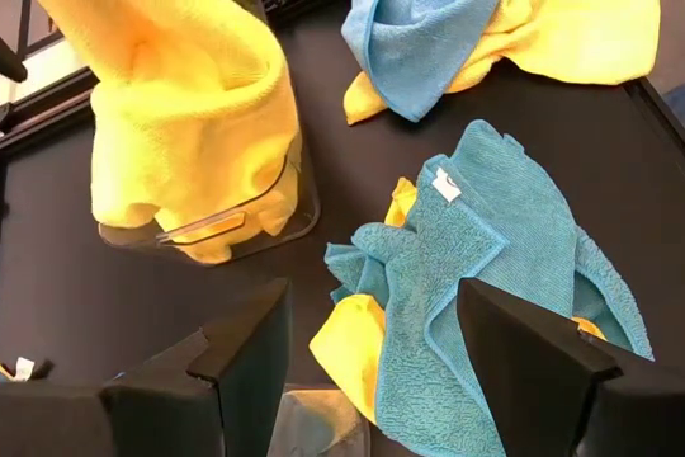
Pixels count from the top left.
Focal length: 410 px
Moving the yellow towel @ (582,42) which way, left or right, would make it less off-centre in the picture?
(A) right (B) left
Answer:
B
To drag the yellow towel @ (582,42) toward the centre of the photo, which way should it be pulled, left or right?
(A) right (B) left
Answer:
B
